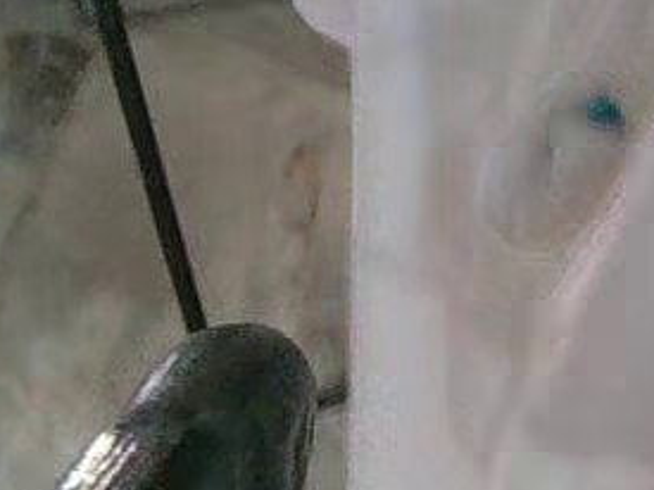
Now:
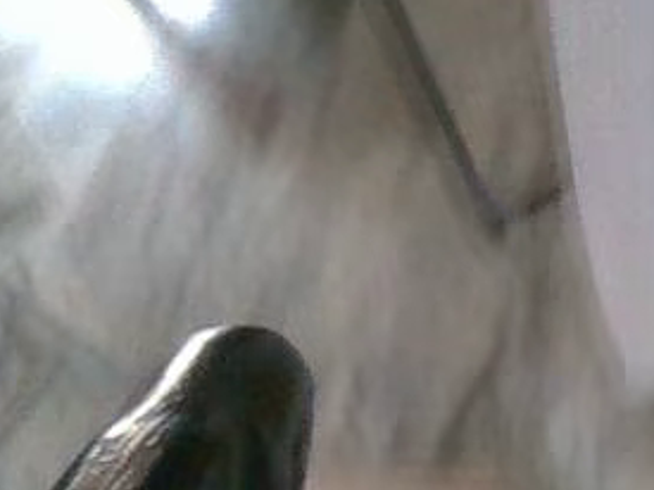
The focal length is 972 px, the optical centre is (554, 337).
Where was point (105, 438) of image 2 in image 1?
on the gripper
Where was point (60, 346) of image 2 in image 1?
out of view
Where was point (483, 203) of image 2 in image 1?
hidden
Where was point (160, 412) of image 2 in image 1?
on the gripper
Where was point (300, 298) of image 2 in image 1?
out of view
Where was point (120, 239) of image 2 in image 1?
out of view
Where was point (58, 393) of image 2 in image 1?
out of view
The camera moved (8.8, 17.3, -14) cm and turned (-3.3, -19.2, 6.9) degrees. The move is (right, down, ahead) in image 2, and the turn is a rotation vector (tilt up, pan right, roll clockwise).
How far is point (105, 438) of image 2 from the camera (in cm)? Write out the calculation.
Same point in image 1: it moves with the camera, so can't triangulate
Depth by eye: about 7.4 cm
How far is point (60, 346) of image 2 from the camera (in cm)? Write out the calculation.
Same point in image 1: out of view, so can't triangulate
Depth by eye: about 108.9 cm
